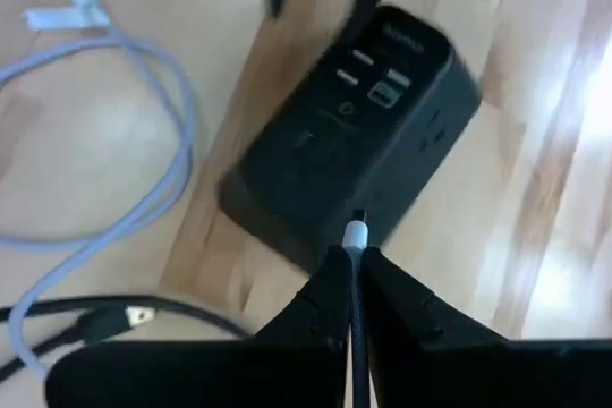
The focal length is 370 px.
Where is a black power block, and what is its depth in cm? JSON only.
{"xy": [346, 153], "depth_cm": 15.6}
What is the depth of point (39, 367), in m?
0.18
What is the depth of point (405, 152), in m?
0.16
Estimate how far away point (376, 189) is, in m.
0.16
